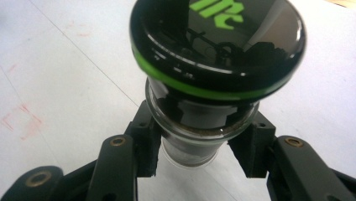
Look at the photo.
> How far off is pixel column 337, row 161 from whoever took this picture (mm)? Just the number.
154
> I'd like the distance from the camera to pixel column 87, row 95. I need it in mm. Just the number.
211
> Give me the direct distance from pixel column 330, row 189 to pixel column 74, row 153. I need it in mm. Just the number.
192
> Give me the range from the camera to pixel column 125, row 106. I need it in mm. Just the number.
198
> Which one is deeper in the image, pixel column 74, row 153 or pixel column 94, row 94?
pixel column 94, row 94
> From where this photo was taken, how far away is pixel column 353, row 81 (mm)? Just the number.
192
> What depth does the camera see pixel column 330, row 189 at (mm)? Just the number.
47
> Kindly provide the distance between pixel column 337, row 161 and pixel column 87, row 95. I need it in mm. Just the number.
254
